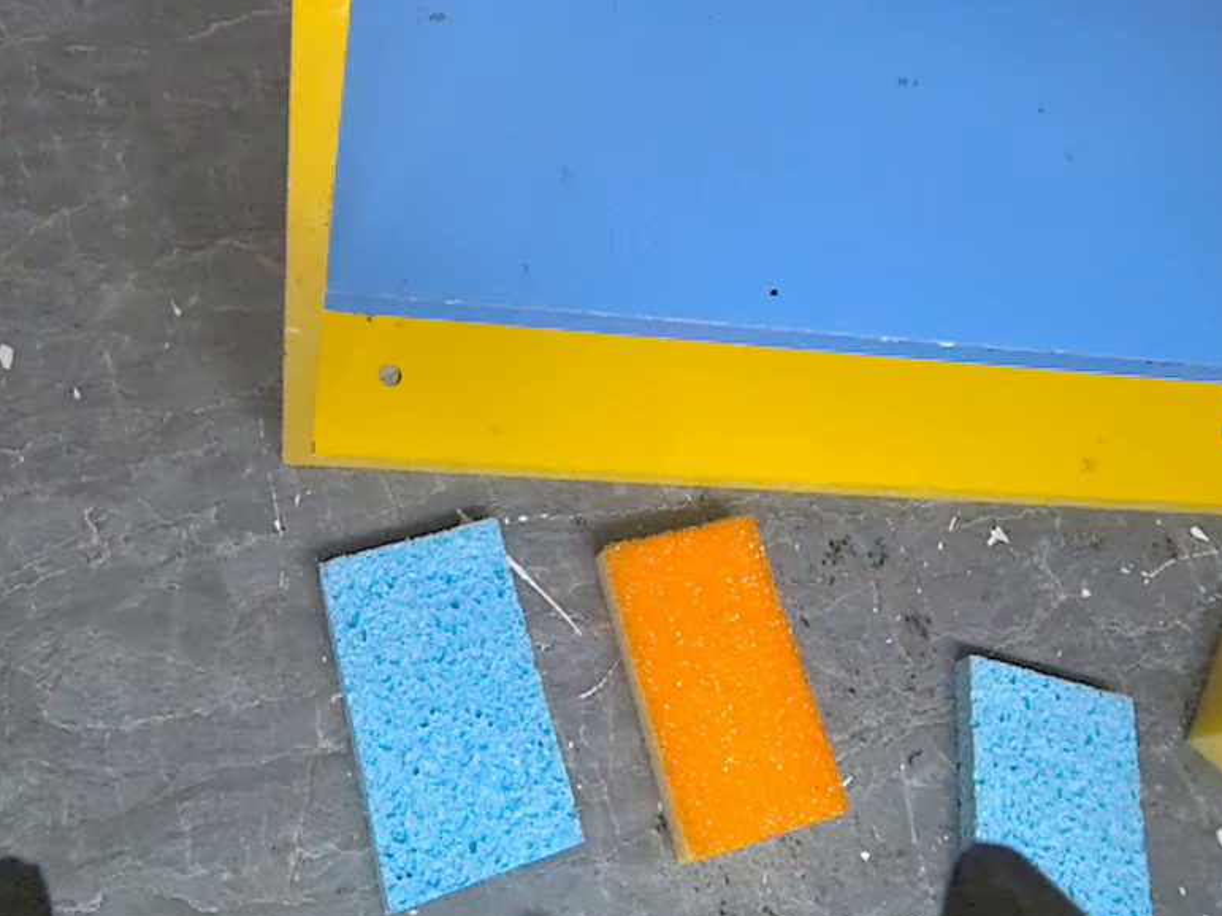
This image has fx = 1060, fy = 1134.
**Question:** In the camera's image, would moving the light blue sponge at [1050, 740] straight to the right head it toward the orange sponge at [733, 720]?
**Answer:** no

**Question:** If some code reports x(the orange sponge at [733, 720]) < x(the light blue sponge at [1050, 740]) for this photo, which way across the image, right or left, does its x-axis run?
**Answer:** right

